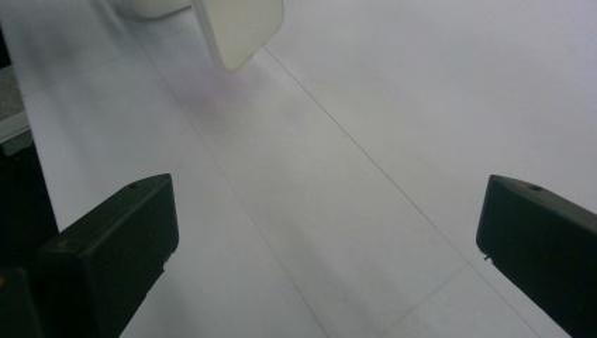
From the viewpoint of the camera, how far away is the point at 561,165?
210 mm

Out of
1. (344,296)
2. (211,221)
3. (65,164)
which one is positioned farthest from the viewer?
(65,164)

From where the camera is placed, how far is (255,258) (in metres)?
0.187

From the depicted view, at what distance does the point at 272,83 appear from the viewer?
0.257 meters

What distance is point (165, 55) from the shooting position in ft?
0.913

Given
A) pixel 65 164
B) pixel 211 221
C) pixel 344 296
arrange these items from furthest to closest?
pixel 65 164 > pixel 211 221 > pixel 344 296

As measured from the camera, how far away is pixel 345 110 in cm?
24.1

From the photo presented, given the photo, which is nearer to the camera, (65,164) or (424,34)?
(65,164)

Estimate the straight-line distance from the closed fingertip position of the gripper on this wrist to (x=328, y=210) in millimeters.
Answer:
91

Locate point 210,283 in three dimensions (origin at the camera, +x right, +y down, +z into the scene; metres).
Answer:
(-0.052, 0.068, 0.180)

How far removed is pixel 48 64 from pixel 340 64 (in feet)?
0.862

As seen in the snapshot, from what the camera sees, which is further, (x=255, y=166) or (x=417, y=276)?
(x=255, y=166)

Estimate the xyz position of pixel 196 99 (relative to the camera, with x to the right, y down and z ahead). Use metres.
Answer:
(-0.083, -0.057, 0.251)

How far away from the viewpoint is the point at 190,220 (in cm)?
20.0

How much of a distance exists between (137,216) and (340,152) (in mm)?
167

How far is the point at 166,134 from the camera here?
23.4 centimetres

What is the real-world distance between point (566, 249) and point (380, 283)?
0.400 ft

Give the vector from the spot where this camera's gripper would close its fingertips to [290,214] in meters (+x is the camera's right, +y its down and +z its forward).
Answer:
(-0.014, 0.023, 0.087)

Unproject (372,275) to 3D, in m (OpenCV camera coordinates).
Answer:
(0.044, 0.063, 0.179)

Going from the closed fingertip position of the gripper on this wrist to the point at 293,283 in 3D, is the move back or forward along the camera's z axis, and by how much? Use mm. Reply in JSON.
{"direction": "forward", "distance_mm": 66}

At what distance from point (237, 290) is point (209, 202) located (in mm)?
61

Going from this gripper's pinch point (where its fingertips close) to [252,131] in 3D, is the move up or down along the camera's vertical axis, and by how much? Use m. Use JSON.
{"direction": "up", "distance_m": 0.035}

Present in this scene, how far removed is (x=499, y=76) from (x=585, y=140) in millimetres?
77

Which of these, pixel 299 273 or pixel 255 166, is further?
pixel 255 166

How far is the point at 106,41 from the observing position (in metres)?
0.289

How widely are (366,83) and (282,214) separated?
0.133m

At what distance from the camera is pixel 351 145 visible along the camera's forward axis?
22.4 centimetres
